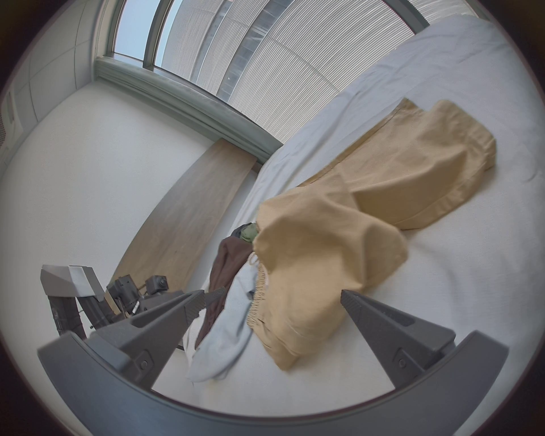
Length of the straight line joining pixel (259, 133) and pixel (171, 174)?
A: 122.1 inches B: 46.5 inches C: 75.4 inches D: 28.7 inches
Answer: D
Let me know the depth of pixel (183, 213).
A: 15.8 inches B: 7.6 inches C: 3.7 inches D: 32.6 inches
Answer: D
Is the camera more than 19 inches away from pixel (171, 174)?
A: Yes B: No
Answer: A
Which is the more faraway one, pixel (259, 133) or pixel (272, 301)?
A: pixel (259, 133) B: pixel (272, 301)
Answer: A
